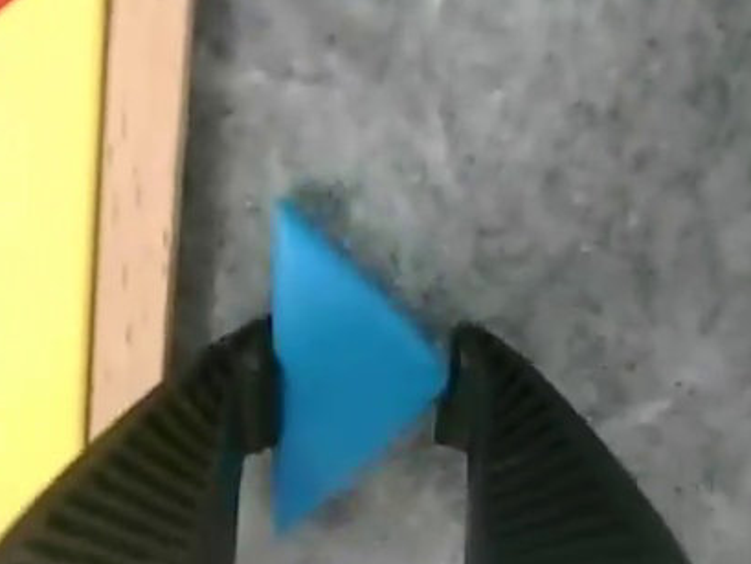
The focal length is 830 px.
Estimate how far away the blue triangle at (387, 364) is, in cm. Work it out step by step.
Real span ≈ 2.2 cm
Endpoints: (282, 366), (445, 364)
Span in pixels = √((445 − 282)² + (366 − 364)²) = 163 px
Depth = focal length × real span ÷ span in pixels = 830 × 2.2 ÷ 163 = 11.2 cm
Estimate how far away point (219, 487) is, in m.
0.093
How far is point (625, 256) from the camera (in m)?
0.120
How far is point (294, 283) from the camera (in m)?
0.107
